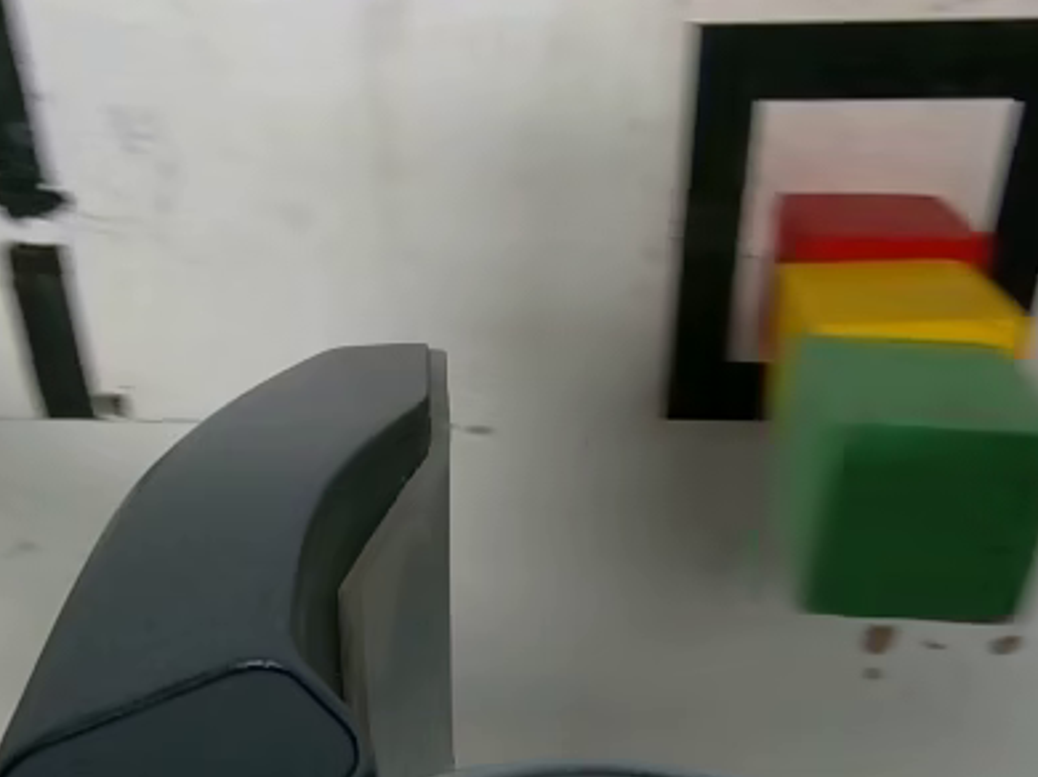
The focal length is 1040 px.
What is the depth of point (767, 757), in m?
0.36
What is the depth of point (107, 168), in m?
0.28
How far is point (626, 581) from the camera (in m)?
0.33
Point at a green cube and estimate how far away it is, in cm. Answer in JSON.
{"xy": [924, 453], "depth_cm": 17.1}
